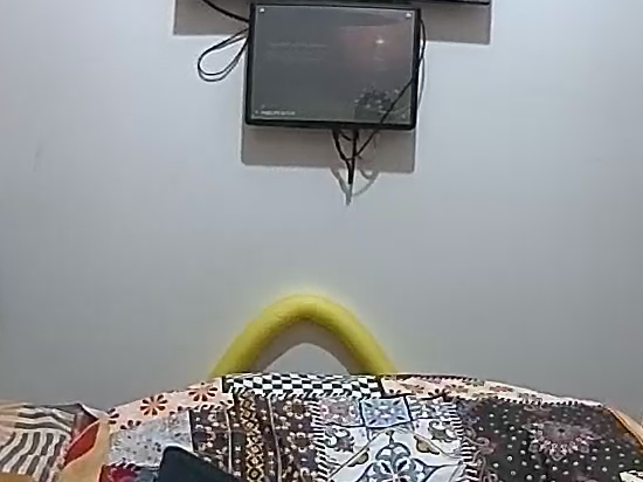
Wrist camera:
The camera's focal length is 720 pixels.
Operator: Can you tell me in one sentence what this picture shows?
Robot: A dark, screen-like panel with dangling cables hangs on a pale wall, above a curved yellow tube and a colourful patchwork fabric.
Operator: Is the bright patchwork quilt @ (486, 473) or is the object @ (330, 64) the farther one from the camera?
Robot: the object @ (330, 64)
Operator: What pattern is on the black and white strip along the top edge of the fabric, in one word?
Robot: Checkered
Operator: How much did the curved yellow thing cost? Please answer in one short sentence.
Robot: I can't tell its price from a photo.
